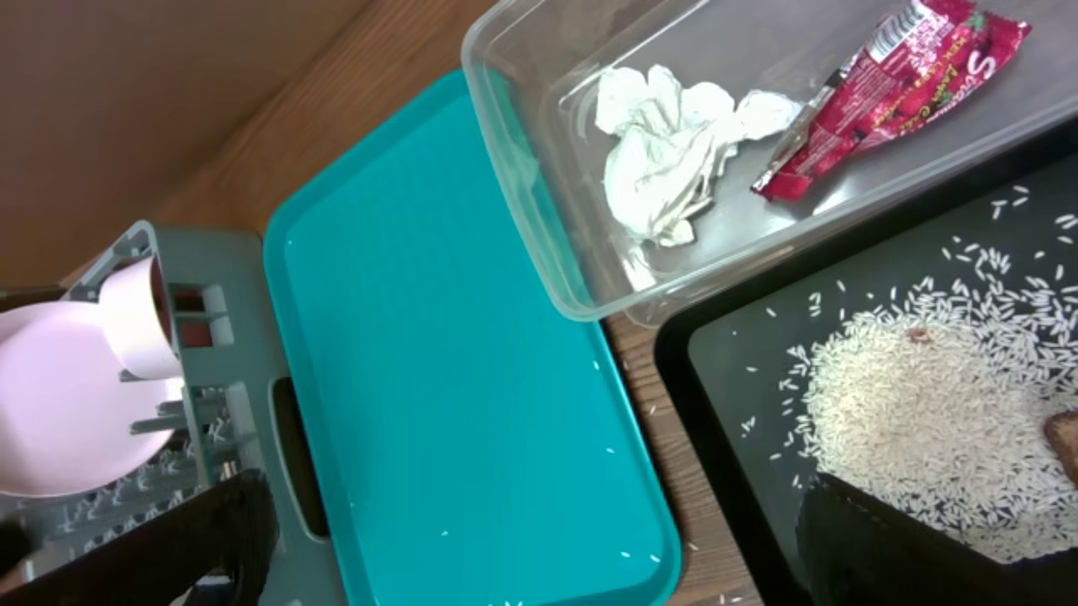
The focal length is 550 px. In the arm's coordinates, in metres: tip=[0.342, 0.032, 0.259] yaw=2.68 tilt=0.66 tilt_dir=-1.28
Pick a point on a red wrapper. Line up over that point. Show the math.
Red wrapper: at (940, 44)
Spot straight below the gripper: (743, 372)
Gap right in the picture ~ 0.097 m
Gap up in the picture ~ 0.170 m
Picture right, in the arm's axes = (cos(yaw), sin(yaw)) = (cos(2.68), sin(2.68)) = (-0.895, 0.445)
Picture up, in the arm's axes = (-sin(yaw), cos(yaw)) = (-0.445, -0.895)
Move = gap right * picture right + gap up * picture up = 0.097 * (-0.895, 0.445) + 0.170 * (-0.445, -0.895) = (-0.162, -0.109) m
New position = tip + move = (0.342, 0.032) + (-0.162, -0.109) = (0.180, -0.077) m
Distance to move = sqrt((-0.162)**2 + (-0.109)**2) = 0.195 m
Already lined up (within 0.02 m)? 0.195 >= 0.02, so no
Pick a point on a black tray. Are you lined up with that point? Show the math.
Black tray: at (881, 255)
Spot straight below the gripper: (743, 372)
Gap right in the picture ~ 0.072 m
Gap up in the picture ~ 0.067 m
Picture right, in the arm's axes = (cos(yaw), sin(yaw)) = (cos(2.68), sin(2.68)) = (-0.895, 0.445)
Picture up, in the arm's axes = (-sin(yaw), cos(yaw)) = (-0.445, -0.895)
Move = gap right * picture right + gap up * picture up = 0.072 * (-0.895, 0.445) + 0.067 * (-0.445, -0.895) = (-0.094, -0.028) m
New position = tip + move = (0.342, 0.032) + (-0.094, -0.028) = (0.248, 0.004) m
Distance to move = sqrt((-0.094)**2 + (-0.028)**2) = 0.098 m
Lined up (within 0.02 m)? 0.098 >= 0.02, so no
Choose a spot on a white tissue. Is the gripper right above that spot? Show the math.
White tissue: at (679, 127)
Spot straight below the gripper: (743, 372)
Gap right in the picture ~ -0.033 m
Gap up in the picture ~ 0.149 m
Picture right, in the arm's axes = (cos(yaw), sin(yaw)) = (cos(2.68), sin(2.68)) = (-0.895, 0.445)
Picture up, in the arm's axes = (-sin(yaw), cos(yaw)) = (-0.445, -0.895)
Move = gap right * picture right + gap up * picture up = -0.033 * (-0.895, 0.445) + 0.149 * (-0.445, -0.895) = (-0.037, -0.148) m
New position = tip + move = (0.342, 0.032) + (-0.037, -0.148) = (0.305, -0.116) m
Distance to move = sqrt((-0.037)**2 + (-0.148)**2) = 0.153 m
Lined up (within 0.02 m)? 0.153 >= 0.02, so no
